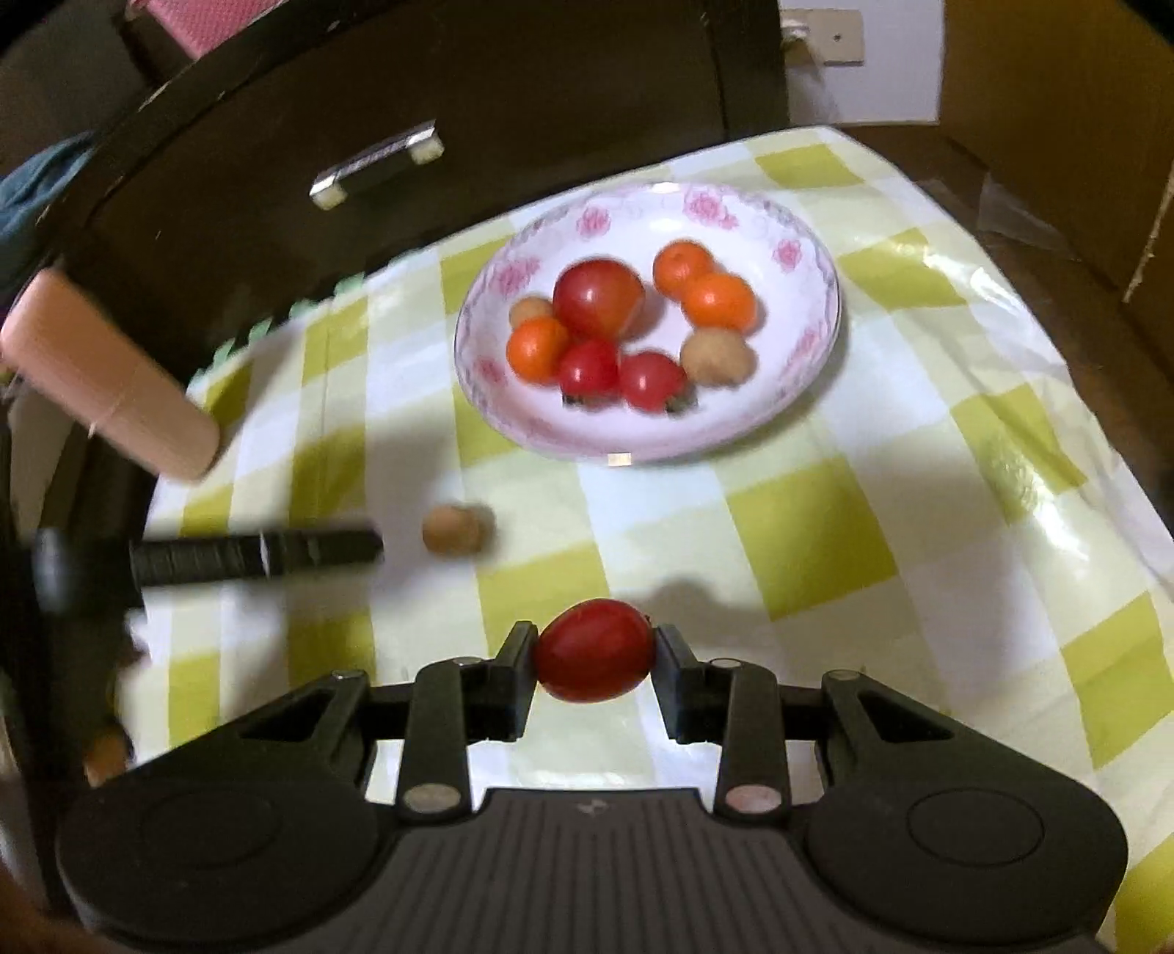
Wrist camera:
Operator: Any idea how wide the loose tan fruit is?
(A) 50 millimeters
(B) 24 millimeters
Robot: (B)
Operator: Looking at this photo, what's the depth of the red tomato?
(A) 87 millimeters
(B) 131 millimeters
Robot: (B)
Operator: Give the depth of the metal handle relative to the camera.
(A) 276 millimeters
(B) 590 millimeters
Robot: (A)
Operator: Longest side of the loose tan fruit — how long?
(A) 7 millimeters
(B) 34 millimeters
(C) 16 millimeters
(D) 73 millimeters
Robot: (B)
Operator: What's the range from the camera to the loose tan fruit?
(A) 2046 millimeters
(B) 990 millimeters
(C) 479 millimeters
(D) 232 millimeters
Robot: (D)
